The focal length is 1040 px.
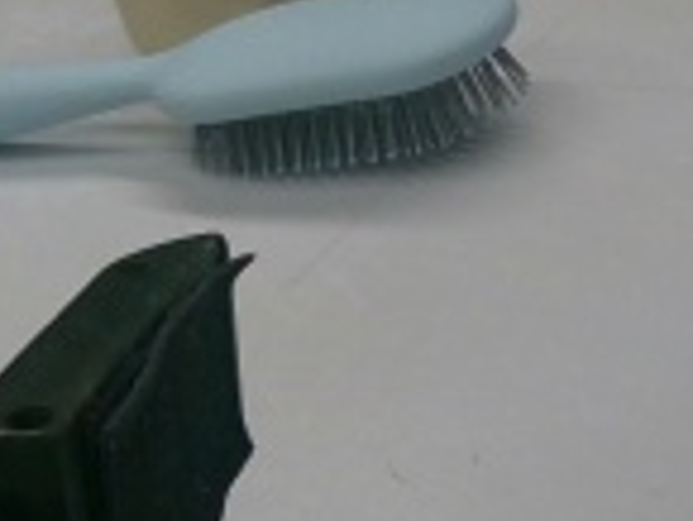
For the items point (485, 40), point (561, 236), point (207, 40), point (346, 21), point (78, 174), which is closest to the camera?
point (561, 236)

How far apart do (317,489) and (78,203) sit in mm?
168

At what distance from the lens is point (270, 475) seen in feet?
0.712

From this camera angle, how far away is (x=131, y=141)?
37.8 centimetres

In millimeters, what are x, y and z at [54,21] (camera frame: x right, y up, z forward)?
(-137, 114, 520)

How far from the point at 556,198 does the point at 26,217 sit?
0.552ft

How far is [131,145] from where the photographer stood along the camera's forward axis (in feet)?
1.223

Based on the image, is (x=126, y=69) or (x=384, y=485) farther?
(x=126, y=69)

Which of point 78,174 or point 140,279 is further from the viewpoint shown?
point 78,174

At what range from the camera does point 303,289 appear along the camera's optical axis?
0.897 ft

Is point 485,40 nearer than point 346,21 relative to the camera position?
Yes

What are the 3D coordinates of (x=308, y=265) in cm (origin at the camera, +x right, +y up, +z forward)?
(-0.9, -0.1, 28.3)

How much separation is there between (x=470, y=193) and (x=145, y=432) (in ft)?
0.736

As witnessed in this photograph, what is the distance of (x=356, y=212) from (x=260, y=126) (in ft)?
0.162

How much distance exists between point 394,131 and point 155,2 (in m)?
0.141

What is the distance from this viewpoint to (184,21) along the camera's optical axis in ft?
1.324

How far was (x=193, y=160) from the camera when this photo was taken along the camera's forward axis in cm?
35.5

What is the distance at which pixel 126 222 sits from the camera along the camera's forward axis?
1.064 ft

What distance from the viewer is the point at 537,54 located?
374 mm

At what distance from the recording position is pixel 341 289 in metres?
0.270

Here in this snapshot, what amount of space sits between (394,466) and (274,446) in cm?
2.8

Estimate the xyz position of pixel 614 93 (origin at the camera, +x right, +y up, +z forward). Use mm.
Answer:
(89, 55, 336)

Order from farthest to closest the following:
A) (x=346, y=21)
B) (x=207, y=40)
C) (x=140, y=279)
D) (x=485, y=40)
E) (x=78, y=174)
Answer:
(x=78, y=174) → (x=207, y=40) → (x=346, y=21) → (x=485, y=40) → (x=140, y=279)
